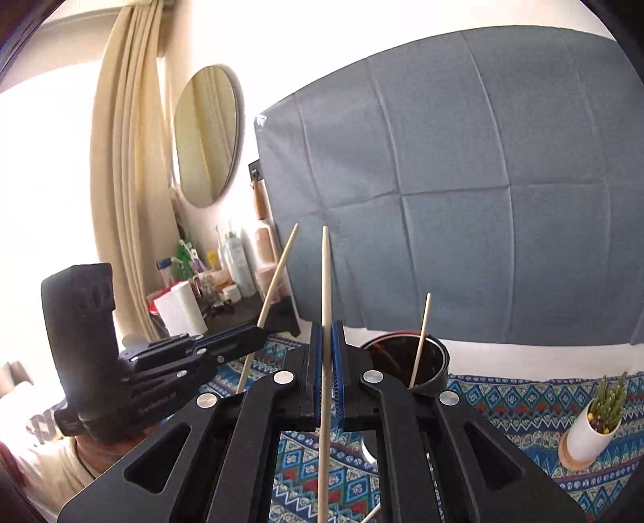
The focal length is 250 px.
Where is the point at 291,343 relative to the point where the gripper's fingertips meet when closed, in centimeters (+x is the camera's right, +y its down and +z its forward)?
(-7.7, 15.2, 46.7)

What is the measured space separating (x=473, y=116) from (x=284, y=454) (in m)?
0.616

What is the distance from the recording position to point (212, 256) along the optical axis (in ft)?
2.883

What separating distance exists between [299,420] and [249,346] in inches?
4.44

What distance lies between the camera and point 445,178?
0.373 meters

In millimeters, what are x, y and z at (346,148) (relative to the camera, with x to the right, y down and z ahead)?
(52, -249, 474)

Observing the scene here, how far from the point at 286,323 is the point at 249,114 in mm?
647

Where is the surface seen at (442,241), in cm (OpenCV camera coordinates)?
(22.2, -4.8, 41.4)

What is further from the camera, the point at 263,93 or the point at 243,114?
the point at 243,114

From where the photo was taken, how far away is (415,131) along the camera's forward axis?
1.231ft

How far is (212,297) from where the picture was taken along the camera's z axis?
818 mm

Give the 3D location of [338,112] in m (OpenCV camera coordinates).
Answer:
(0.035, -0.331, 0.451)

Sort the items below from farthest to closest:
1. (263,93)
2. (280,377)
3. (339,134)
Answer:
(263,93)
(339,134)
(280,377)

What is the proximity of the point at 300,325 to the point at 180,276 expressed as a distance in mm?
617

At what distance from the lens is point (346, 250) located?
1.846 ft

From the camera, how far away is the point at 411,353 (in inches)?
11.02

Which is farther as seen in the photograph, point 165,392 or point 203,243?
point 203,243

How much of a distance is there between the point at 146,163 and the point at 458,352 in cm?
135.1

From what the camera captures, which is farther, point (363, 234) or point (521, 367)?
point (363, 234)

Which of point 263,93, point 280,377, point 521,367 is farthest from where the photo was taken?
point 263,93

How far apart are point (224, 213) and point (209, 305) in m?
0.331

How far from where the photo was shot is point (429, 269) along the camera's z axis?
44.9 centimetres

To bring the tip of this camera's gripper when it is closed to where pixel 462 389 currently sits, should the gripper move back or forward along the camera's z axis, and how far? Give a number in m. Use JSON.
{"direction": "forward", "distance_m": 0.202}

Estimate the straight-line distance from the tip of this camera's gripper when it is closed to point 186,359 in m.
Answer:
0.092

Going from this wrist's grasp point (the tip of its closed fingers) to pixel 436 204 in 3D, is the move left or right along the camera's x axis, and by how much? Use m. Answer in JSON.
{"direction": "right", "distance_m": 0.203}

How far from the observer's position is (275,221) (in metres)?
0.685

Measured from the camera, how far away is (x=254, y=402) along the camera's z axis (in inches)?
2.62
